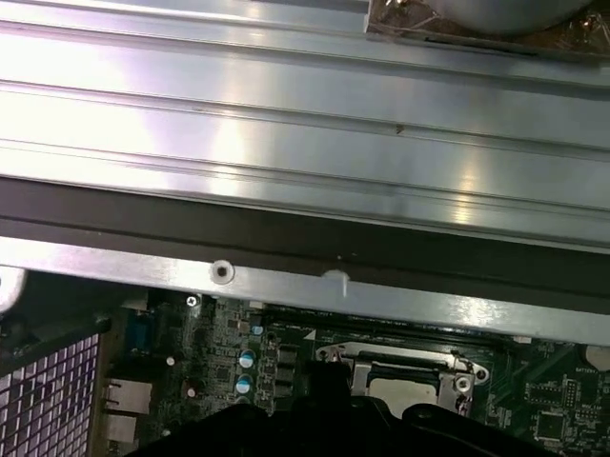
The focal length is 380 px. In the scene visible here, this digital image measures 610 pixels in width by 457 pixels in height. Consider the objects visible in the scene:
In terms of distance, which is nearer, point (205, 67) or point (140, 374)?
point (140, 374)

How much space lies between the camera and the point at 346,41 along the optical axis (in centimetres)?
25.2

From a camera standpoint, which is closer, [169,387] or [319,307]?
[319,307]

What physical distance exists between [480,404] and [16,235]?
24.5 centimetres

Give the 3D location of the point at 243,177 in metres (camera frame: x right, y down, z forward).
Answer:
(-0.042, -0.038, 0.257)

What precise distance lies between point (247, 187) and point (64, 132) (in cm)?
12.5

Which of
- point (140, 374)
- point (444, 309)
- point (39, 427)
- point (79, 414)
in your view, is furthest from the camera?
point (140, 374)

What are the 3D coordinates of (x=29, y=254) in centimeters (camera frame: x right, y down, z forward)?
(-5.8, 0.5, 7.8)

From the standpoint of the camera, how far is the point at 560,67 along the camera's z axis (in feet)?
0.823

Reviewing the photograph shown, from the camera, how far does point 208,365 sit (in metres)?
0.229

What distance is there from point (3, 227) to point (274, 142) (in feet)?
0.630

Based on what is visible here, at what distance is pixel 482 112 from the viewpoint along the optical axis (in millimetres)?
254

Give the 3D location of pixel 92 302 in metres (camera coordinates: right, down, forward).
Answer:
(-0.080, 0.026, 0.142)

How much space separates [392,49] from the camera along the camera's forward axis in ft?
0.825

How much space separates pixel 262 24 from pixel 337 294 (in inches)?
9.27

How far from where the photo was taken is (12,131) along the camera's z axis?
24.5cm

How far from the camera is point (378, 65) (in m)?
0.253

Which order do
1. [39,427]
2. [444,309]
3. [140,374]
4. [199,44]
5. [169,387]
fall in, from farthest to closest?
[199,44] > [169,387] > [140,374] > [39,427] > [444,309]

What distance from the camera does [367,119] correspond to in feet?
0.831

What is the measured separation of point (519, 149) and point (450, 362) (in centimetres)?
15.0

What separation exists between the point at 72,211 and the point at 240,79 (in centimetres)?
20.0

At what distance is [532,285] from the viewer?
7.7 cm

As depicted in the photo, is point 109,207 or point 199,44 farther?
point 199,44
